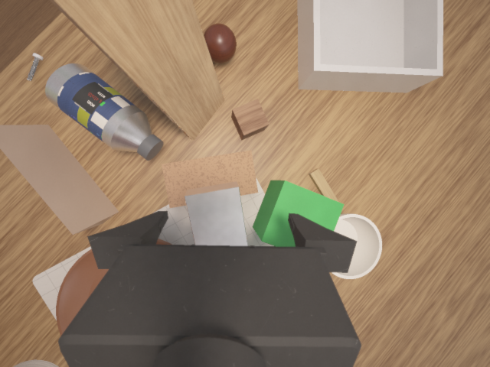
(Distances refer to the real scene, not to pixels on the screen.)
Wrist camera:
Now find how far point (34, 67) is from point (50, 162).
12.5 cm
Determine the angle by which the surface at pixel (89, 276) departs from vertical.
67°
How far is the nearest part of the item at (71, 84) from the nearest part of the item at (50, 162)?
3.8 cm
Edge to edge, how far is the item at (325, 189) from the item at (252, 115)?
8.9 cm
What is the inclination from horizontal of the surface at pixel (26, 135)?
66°
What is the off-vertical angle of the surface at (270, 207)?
1°
